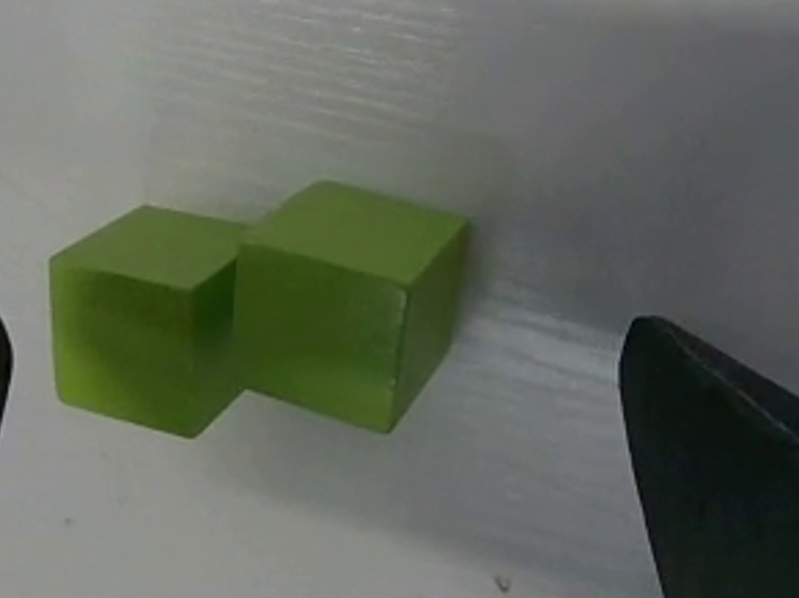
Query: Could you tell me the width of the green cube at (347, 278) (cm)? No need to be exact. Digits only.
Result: 3
